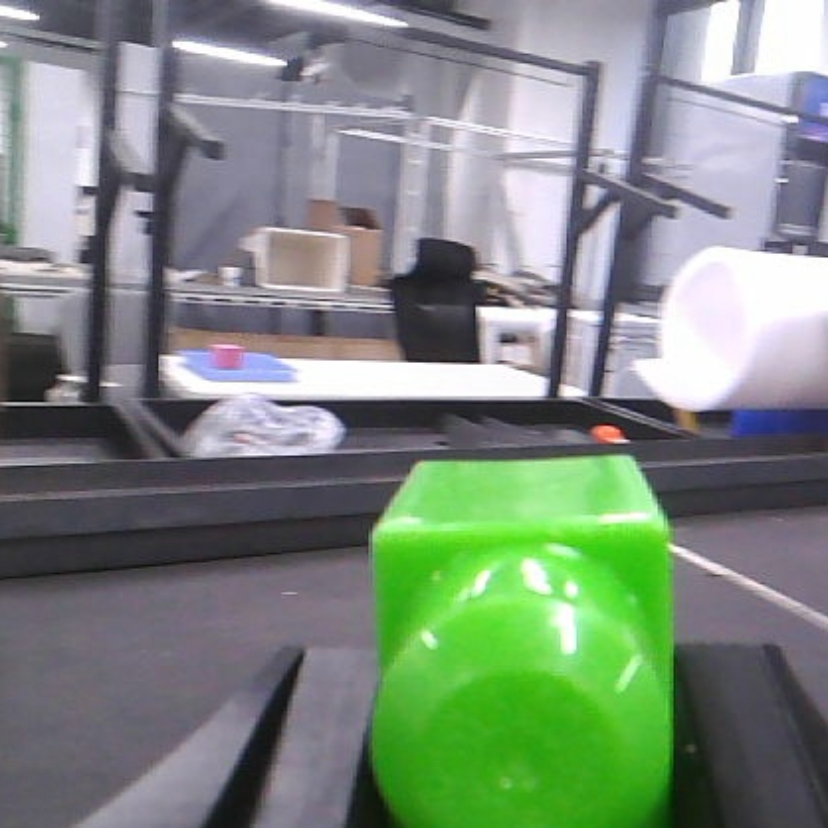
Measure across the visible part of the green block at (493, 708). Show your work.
True size ≈ 3.1 cm
Endpoints: (372, 715), (673, 698)
Size in pixels = √((673 − 372)² + (715 − 698)²) = 301 px
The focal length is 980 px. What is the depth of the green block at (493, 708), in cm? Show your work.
Depth = focal length × true size / size in pixels = 980 × 3.1 / 301 = 10.1 cm
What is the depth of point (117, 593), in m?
0.923
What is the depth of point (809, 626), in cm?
102.9
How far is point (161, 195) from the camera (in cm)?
182.4
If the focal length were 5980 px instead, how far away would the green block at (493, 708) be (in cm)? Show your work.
Depth = focal length × true size / size in pixels = 5980 × 3.1 / 301 = 61.6 cm
